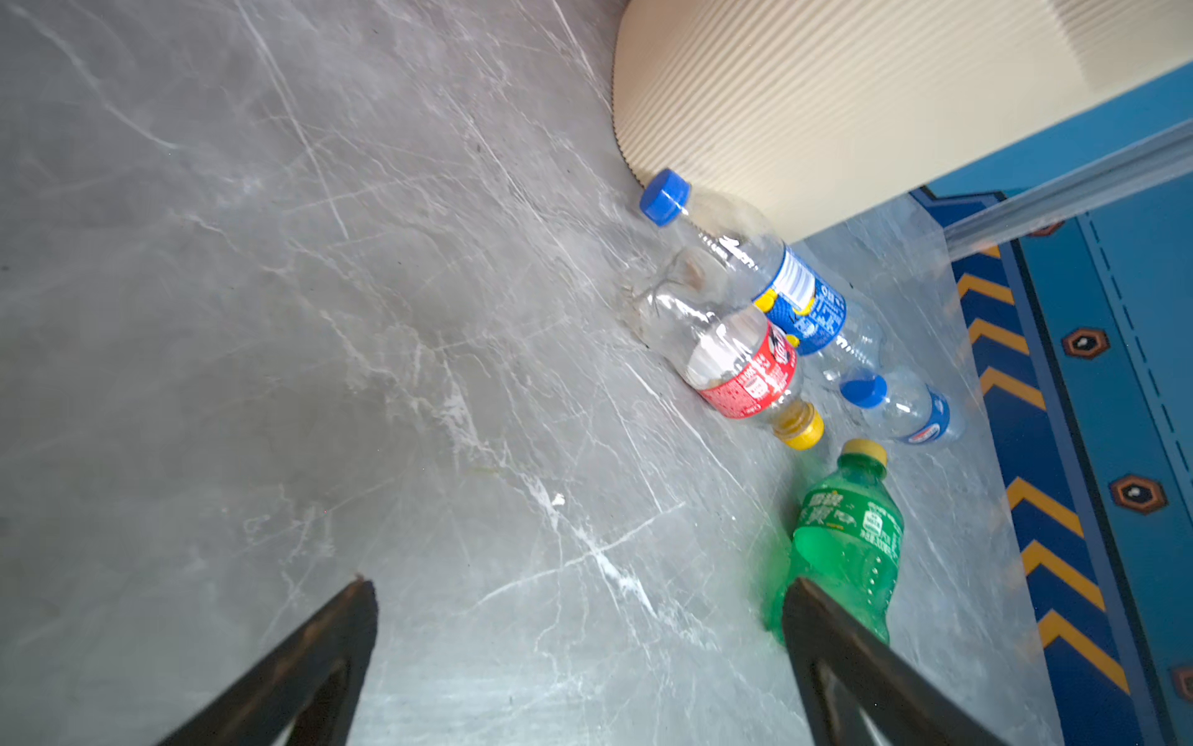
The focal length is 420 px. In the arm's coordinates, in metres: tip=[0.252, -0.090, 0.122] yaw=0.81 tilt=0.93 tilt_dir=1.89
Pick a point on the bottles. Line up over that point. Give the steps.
Bottles: at (742, 382)
Going straight down, the gripper lands at: (440, 564)
Offset right in the image ~ 0.153 m
Offset up in the image ~ 0.087 m
Image right, in the arm's axes = (cos(yaw), sin(yaw)) = (cos(0.81), sin(0.81)) = (0.689, 0.724)
Image up, in the arm's axes = (-sin(yaw), cos(yaw)) = (-0.724, 0.689)
Move = offset right * image right + offset up * image up = 0.153 * (0.689, 0.724) + 0.087 * (-0.724, 0.689) = (0.042, 0.171) m
New position = tip + move = (0.252, -0.090) + (0.042, 0.171) = (0.294, 0.081) m
Distance to move = sqrt(0.042**2 + 0.171**2) = 0.176 m
Lined up before moving (within 0.02 m)? 0.176 >= 0.02, so no
